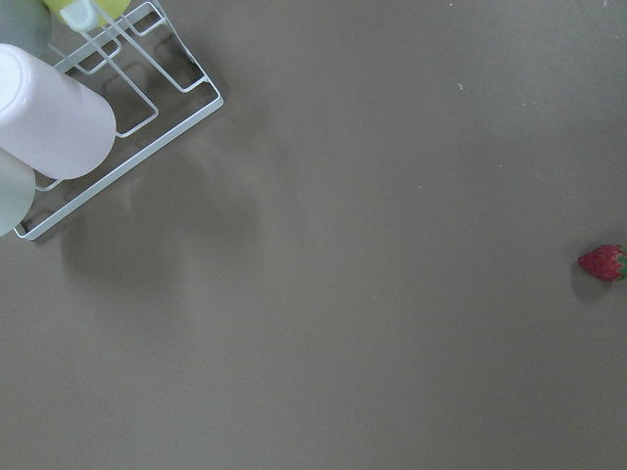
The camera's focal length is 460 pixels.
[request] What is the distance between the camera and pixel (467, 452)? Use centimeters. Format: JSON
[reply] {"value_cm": 37.3}
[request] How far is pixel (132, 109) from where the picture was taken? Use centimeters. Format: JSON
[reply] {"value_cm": 44.5}
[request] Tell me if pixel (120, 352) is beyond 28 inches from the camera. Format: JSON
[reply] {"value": false}
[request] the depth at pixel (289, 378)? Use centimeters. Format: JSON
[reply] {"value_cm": 39.2}
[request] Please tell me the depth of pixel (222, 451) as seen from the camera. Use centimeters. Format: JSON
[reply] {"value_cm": 38.5}
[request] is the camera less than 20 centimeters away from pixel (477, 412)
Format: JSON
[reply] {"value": false}
